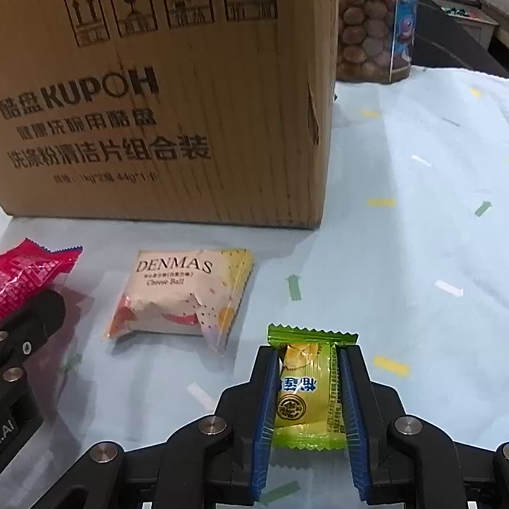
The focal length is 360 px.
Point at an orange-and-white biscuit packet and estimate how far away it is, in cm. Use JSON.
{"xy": [173, 293], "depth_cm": 13.2}
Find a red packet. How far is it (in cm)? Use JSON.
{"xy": [16, 274], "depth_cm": 11.7}
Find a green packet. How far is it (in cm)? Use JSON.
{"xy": [308, 420], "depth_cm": 10.4}
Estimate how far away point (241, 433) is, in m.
0.074
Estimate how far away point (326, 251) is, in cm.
17.8
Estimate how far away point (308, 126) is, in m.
0.134
